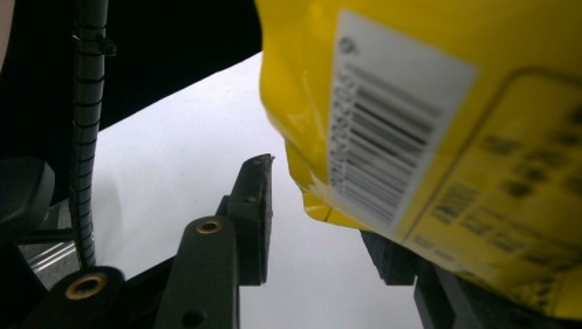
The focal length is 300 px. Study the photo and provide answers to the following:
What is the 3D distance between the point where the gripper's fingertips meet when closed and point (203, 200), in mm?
163

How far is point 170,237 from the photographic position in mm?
235

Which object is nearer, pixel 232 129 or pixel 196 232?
pixel 196 232

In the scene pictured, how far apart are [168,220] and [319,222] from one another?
0.416 ft

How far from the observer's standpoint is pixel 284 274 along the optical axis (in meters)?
0.19

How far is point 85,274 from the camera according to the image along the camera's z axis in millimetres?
60

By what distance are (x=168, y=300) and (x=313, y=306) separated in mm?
144

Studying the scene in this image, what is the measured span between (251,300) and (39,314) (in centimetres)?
15.1

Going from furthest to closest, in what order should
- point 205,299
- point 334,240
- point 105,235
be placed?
point 105,235
point 334,240
point 205,299

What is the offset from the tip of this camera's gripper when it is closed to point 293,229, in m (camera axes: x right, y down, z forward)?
(-0.007, 0.041, 0.103)

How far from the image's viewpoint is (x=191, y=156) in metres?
0.29

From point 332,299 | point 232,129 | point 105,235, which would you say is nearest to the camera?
point 332,299

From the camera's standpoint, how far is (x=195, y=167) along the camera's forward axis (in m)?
0.28

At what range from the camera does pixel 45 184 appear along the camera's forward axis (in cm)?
24.1

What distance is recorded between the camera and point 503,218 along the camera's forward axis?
0.153ft

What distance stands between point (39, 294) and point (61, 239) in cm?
102.8

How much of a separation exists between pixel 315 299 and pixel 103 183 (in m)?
0.24

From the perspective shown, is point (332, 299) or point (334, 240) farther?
point (334, 240)

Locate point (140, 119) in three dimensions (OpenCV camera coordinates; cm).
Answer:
(-18.0, -5.3, 35.7)

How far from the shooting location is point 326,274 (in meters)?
0.19

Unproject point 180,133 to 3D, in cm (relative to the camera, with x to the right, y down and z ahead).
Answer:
(-11.8, -3.3, 32.1)

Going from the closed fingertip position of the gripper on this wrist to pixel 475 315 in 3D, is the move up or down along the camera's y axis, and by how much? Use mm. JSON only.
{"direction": "down", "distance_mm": 20}

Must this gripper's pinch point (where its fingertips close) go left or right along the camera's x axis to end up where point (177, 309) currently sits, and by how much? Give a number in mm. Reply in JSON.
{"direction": "left", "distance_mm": 28}

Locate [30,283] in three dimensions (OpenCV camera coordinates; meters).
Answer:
(-0.250, 0.115, 0.285)

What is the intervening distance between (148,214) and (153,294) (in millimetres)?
213

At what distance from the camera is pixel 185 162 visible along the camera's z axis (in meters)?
0.29
